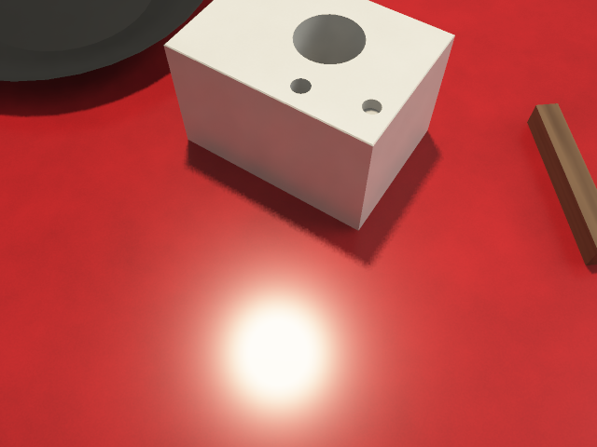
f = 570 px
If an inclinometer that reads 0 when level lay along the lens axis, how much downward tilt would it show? Approximately 59°
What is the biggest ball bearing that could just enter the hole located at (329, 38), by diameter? Approximately 3.4 centimetres
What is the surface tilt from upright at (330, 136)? Approximately 0°
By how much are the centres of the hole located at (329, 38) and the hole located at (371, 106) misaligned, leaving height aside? Approximately 4.5 centimetres
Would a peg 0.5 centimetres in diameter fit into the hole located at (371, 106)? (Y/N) Y
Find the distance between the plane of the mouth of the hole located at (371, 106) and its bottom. Approximately 0.5 centimetres
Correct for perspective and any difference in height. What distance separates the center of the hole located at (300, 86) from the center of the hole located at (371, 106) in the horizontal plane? Approximately 3.2 centimetres
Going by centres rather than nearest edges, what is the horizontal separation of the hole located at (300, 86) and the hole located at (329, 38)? Approximately 3.3 centimetres
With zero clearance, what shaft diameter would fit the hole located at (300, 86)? Approximately 0.9 centimetres
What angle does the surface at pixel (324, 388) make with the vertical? Approximately 90°
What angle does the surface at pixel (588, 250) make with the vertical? Approximately 0°
